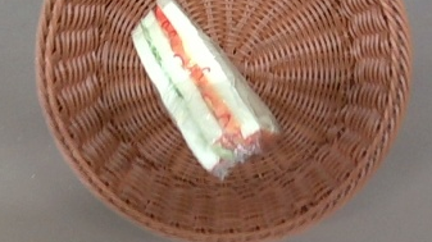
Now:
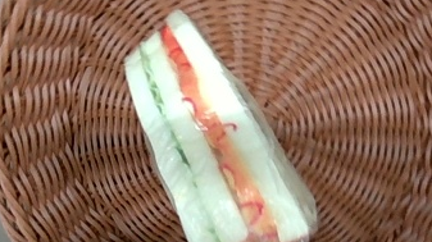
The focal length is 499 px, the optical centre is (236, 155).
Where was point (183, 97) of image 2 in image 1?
[174, 54]
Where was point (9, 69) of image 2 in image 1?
[55, 50]
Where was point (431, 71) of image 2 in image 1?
[349, 13]
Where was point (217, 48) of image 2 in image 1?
[194, 16]
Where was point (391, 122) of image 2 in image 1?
[325, 53]
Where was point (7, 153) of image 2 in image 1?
[60, 107]
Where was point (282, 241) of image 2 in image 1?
[244, 136]
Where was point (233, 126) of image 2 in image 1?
[208, 68]
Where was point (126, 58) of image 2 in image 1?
[132, 31]
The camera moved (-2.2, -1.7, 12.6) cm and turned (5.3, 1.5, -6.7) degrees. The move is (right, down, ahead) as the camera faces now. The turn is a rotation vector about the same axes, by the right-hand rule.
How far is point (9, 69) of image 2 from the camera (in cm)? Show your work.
In image 1: (55, 50)
Lens distortion: small
Without the rotation = (55, 50) rotated by (-5.3, -1.5, 6.7) degrees = (54, 76)
Shift in x = 54 − 9 = 45 px
Pixels from centre = 54 − 236 = -182 px
Depth = (focal length × move right − pixels from centre × move ahead) ÷ shift = (499 × (-2.2) − (-182) × 12.6) ÷ 45 = (-1097.8 − (-2293.2)) ÷ 45 = 1195.4 ÷ 45 = 26.6 cm
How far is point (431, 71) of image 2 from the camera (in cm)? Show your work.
In image 1: (349, 13)
Lens distortion: small
Without the rotation = (349, 13) rotated by (-5.3, -1.5, 6.7) degrees = (346, 75)
Shift in x = 346 − 431 = -85 px
Pixels from centre = 346 − 236 = 110 px
Depth = (focal length × move right − pixels from centre × move ahead) ÷ shift = (499 × (-2.2) − 110 × 12.6) ÷ (-85) = (-1097.8 − 1386) ÷ (-85) = -2483.8 ÷ (-85) = 29.2 cm
